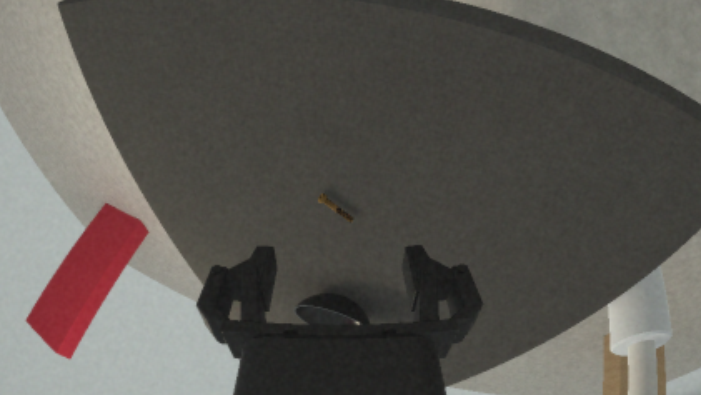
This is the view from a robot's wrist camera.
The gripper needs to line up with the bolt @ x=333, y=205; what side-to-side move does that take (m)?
0.004 m left.
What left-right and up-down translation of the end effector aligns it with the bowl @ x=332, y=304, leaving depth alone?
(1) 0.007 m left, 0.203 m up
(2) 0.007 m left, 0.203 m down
2
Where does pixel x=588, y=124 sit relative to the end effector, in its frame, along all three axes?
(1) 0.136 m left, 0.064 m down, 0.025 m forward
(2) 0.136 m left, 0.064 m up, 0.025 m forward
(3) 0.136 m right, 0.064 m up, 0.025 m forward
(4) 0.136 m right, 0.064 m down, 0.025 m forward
3
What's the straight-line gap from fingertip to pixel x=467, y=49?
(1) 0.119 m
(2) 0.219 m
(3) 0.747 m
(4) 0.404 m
1
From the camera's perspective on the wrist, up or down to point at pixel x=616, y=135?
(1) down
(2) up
2
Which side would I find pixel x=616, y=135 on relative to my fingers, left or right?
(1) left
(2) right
2
